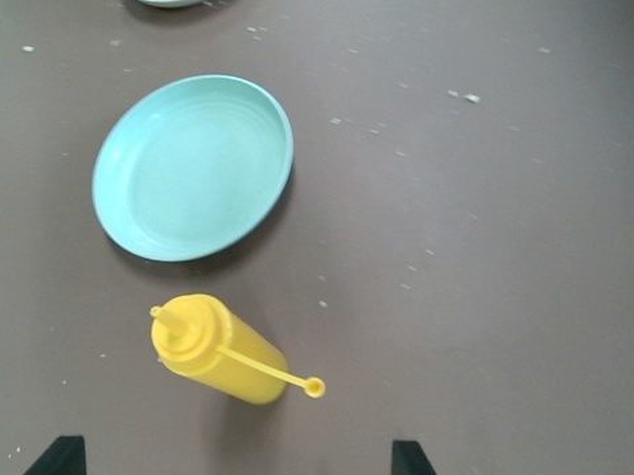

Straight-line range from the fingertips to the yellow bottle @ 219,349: 4.9 inches.
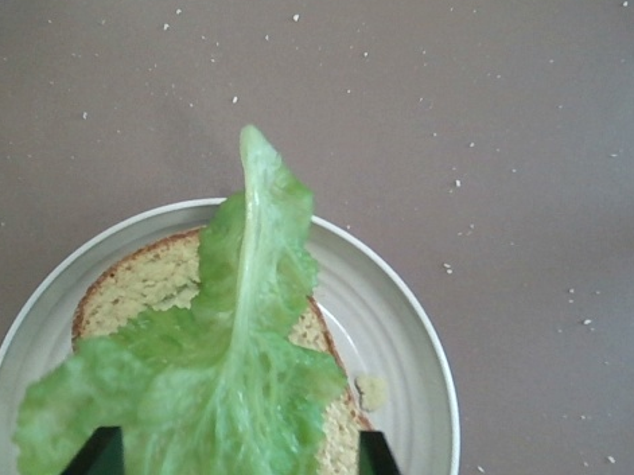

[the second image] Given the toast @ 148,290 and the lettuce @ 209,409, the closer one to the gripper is the lettuce.
